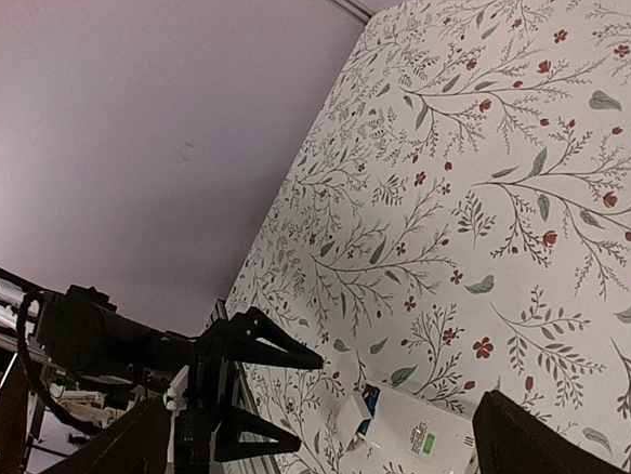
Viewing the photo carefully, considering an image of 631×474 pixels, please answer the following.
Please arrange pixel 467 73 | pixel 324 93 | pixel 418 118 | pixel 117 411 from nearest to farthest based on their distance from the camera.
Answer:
pixel 467 73
pixel 418 118
pixel 324 93
pixel 117 411

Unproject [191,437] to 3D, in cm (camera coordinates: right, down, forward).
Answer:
(-8.1, 13.1, 20.8)

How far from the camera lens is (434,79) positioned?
418 millimetres

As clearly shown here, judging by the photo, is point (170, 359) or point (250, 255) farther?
point (250, 255)

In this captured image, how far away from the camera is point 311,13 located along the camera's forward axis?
69.9 centimetres

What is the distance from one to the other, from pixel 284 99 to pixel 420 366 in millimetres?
618

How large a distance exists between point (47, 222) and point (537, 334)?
835 millimetres

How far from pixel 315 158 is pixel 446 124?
1.018 ft

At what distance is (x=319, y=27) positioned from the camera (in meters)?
0.71

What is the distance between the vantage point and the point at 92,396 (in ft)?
3.78

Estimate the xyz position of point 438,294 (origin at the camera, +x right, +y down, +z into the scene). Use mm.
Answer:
(106, 50, 304)

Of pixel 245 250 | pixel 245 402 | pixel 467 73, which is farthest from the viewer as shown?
pixel 245 250

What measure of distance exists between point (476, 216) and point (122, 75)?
669 millimetres

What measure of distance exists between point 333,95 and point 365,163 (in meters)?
0.27

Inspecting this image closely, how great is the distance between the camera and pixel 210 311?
32.60 inches

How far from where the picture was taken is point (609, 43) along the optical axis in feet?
0.69

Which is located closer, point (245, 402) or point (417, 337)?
point (417, 337)

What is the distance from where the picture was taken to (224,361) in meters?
0.28

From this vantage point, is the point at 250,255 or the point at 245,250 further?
the point at 245,250

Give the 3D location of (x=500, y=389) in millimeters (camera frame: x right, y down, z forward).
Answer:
(128, 106, 220)

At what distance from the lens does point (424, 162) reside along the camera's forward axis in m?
0.38

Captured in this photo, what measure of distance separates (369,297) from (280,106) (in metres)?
0.51

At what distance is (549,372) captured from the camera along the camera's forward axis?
0.635 ft
